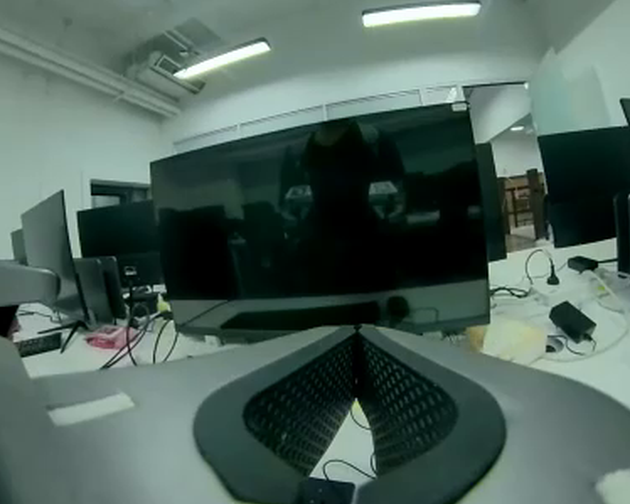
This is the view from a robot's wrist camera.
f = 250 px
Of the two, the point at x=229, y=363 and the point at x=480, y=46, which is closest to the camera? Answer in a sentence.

The point at x=229, y=363 is closer.

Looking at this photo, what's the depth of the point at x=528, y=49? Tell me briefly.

Estimated at 1.77 m.

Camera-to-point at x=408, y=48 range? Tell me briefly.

2.23 m from the camera.

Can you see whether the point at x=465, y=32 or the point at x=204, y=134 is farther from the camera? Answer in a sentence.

The more distant is the point at x=204, y=134.

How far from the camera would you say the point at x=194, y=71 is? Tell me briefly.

2.26 m.

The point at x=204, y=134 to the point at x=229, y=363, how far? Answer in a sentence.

It comes to 3.82 m.

